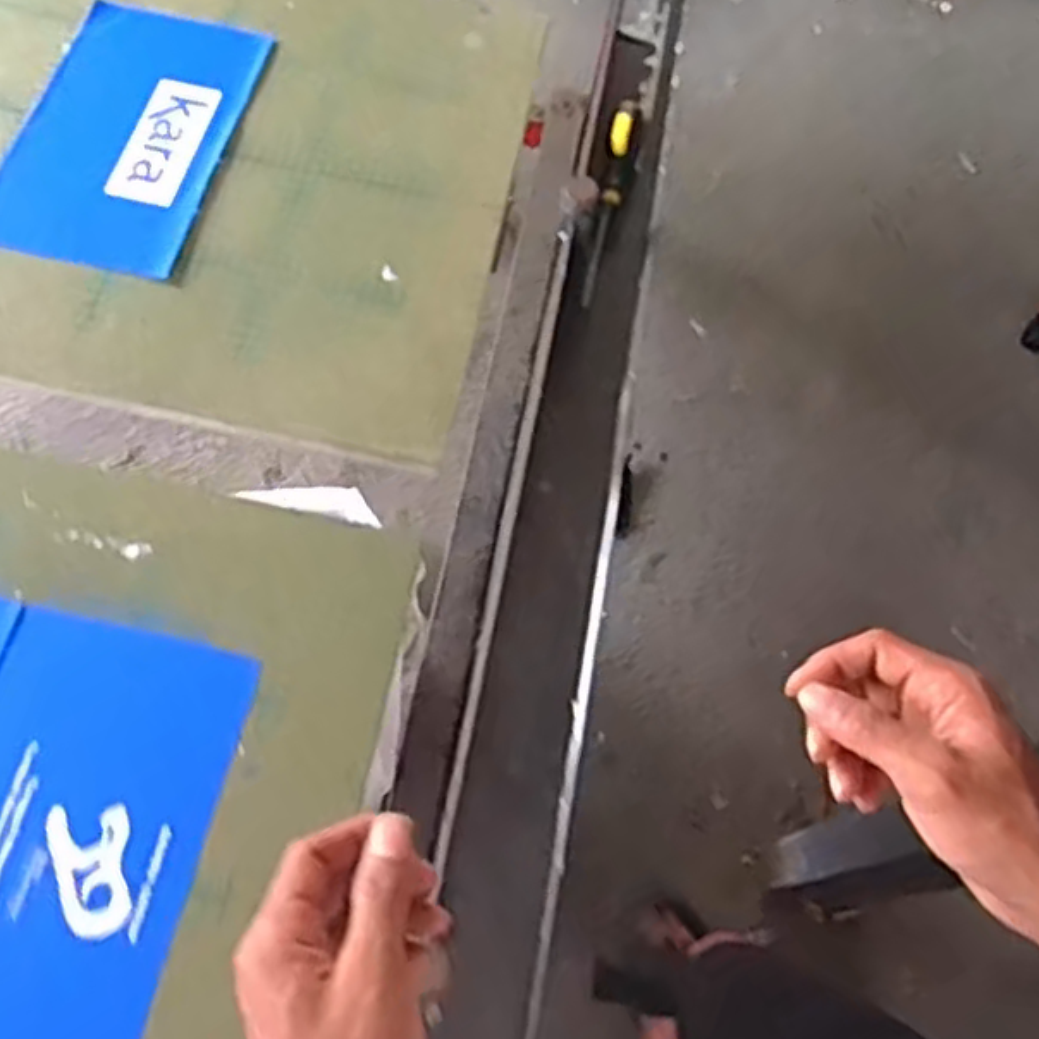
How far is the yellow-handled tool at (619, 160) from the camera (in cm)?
80.8
